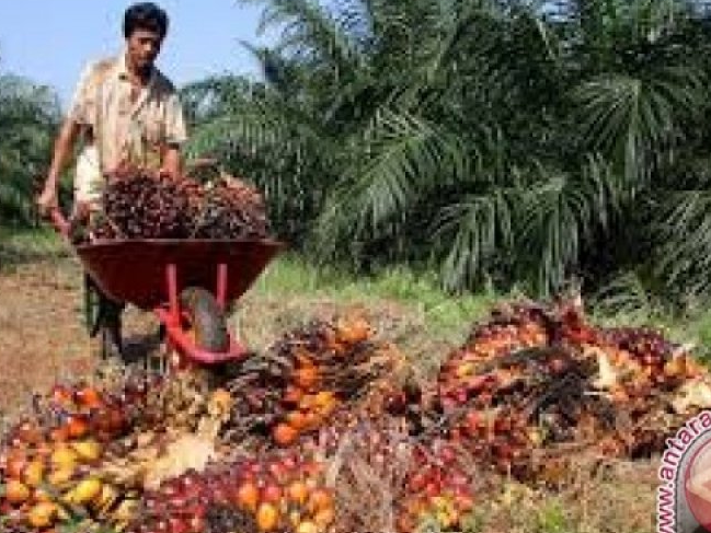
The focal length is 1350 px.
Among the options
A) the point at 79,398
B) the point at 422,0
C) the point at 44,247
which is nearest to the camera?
the point at 79,398

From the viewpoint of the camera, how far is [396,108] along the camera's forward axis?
10.3 metres

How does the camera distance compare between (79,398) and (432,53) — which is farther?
(432,53)

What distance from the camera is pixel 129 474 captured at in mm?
3604

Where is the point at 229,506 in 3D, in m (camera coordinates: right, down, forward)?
(-0.30, 0.58, 3.25)

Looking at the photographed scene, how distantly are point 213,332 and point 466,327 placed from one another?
2487mm

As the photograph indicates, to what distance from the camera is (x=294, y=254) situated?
11.5 m

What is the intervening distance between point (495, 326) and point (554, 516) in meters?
1.19

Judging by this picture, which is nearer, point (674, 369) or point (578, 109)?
point (674, 369)

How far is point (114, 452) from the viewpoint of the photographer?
12.3 feet

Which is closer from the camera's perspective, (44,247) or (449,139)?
(449,139)

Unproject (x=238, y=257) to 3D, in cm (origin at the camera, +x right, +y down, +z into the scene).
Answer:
(-43, -3, 493)

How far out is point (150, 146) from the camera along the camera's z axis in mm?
5921

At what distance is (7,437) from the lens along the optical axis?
12.6ft

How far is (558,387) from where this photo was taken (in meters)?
4.06

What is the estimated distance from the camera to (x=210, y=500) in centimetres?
327

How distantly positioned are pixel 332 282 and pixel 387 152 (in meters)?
1.46

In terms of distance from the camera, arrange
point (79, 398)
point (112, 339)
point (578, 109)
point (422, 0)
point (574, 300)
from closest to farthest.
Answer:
1. point (79, 398)
2. point (574, 300)
3. point (112, 339)
4. point (578, 109)
5. point (422, 0)

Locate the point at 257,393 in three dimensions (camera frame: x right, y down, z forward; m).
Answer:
(-0.30, 0.39, 4.14)

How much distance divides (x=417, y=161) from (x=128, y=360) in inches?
111

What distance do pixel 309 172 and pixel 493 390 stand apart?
296 inches

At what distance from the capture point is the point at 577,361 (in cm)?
411

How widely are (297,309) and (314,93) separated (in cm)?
410
